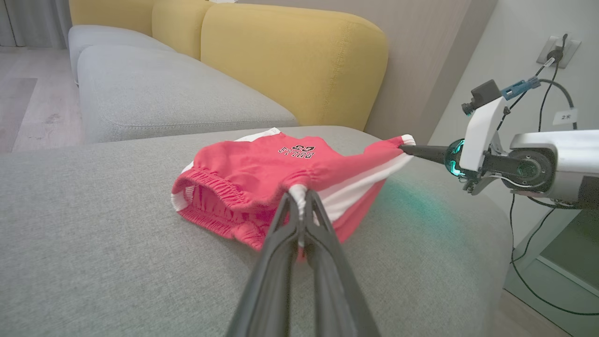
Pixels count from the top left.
Quick check: how far is the spot at pixel x=99, y=282 from the spot at pixel x=265, y=16, in cm? Leave out the unit.

107.4

So how far away from us is the spot at pixel x=265, y=16 in this picture, in cm? Leave out the unit.

92.8

quick q: the spot at pixel x=99, y=282 under 10 cm from the cam? Return a boolean.

False

Which one is more distant from the lens: the spot at pixel x=471, y=272 or the spot at pixel x=317, y=52?

spot at pixel x=317, y=52

